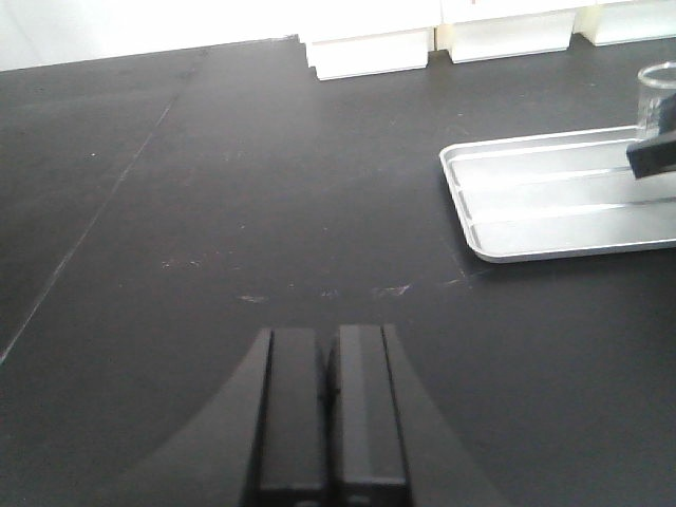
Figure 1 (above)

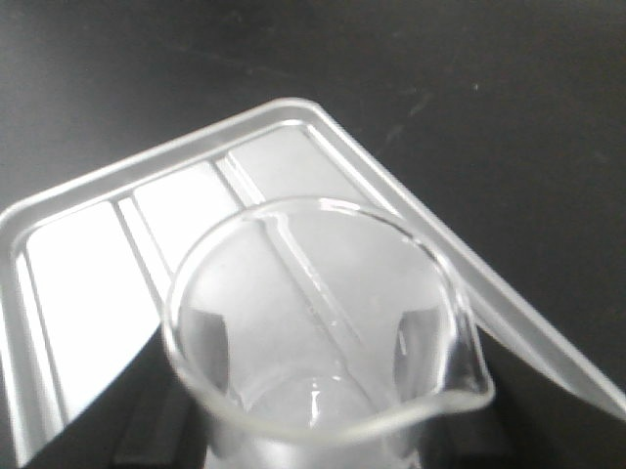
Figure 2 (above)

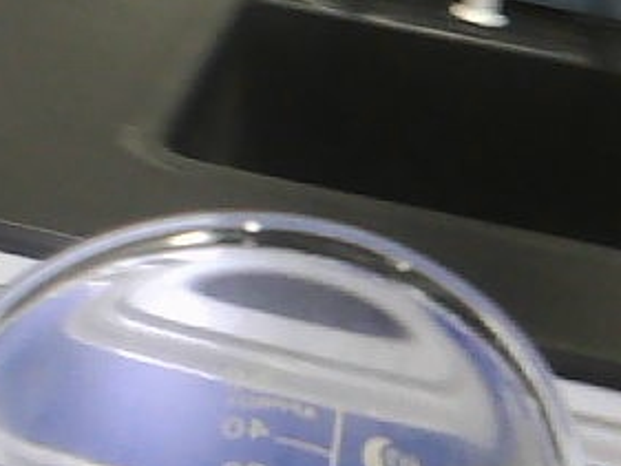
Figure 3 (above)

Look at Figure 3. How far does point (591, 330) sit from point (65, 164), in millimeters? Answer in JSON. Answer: {"value_mm": 383}
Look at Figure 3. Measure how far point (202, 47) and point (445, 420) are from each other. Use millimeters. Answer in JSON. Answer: {"value_mm": 927}
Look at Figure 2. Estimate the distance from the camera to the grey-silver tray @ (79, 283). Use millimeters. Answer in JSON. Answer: {"value_mm": 171}
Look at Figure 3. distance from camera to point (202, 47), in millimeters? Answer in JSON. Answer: {"value_mm": 1017}
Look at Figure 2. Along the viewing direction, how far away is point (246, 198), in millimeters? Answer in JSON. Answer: {"value_mm": 194}
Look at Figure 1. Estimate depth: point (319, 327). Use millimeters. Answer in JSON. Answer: {"value_mm": 306}
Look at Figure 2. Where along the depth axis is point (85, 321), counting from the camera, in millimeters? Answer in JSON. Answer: {"value_mm": 161}
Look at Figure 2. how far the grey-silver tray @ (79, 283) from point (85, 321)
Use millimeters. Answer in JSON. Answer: {"value_mm": 16}
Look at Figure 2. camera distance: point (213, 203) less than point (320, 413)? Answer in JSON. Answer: {"value": false}
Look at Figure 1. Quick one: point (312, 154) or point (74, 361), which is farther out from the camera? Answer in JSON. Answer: {"value": "point (312, 154)"}
